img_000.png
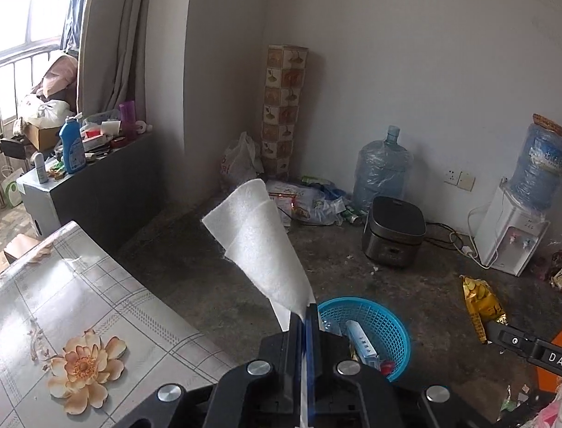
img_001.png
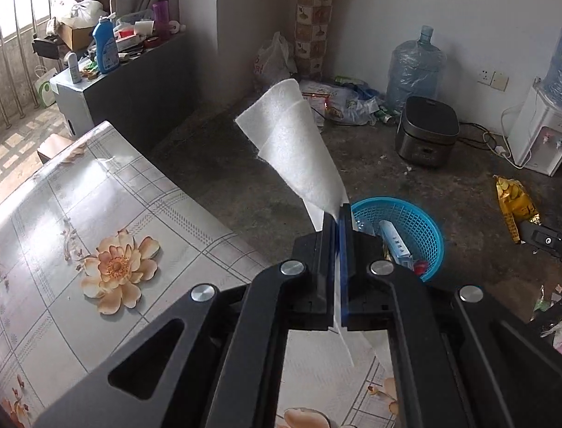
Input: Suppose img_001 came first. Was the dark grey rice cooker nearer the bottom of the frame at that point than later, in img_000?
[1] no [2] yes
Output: [1]
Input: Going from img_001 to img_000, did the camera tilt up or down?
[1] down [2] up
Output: [2]
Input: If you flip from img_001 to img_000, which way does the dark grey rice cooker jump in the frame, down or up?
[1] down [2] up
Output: [1]
